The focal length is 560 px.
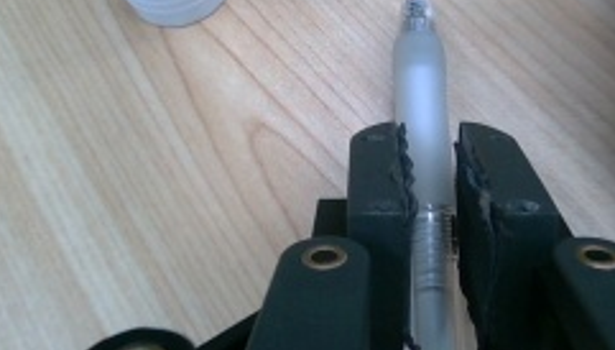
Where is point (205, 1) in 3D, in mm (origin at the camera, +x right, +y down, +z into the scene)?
(-24, -42, 137)

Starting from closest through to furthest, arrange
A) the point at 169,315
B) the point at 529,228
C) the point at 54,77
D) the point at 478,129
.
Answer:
the point at 529,228
the point at 478,129
the point at 169,315
the point at 54,77

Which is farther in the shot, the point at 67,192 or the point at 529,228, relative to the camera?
the point at 67,192

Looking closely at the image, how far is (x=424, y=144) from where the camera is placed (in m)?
0.094

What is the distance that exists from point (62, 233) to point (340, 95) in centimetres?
6.6

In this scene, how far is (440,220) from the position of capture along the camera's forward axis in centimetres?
8.9

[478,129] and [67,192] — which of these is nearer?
[478,129]

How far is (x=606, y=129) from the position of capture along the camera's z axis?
0.116 metres

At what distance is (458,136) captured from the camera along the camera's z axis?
0.100 m

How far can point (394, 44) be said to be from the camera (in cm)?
12.4

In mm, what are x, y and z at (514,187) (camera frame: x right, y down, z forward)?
(29, 2, 76)

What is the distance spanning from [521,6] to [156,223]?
0.100 meters

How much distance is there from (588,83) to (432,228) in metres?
0.063

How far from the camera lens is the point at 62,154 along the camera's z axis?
13.2 cm

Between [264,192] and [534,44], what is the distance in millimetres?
73

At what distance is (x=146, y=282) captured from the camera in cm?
11.8

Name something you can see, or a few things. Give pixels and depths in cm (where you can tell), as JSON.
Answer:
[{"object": "wooden table", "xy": [11, 220], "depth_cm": 12.7}, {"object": "clear pen", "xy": [422, 90]}]

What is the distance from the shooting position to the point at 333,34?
0.135 m
